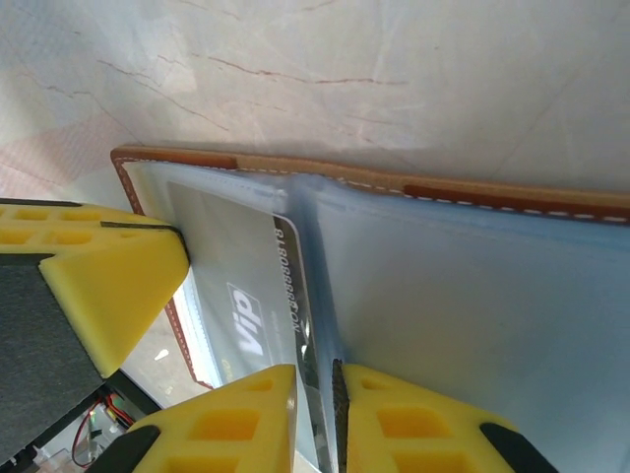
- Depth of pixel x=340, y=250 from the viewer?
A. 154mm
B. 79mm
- B
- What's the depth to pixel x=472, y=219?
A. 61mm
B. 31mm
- A
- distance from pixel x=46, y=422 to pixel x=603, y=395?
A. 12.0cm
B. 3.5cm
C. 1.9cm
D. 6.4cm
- A
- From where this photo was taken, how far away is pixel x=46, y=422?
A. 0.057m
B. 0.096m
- B
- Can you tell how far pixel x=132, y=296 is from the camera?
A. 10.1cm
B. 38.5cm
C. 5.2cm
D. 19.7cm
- A
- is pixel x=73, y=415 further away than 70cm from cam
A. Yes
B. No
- B
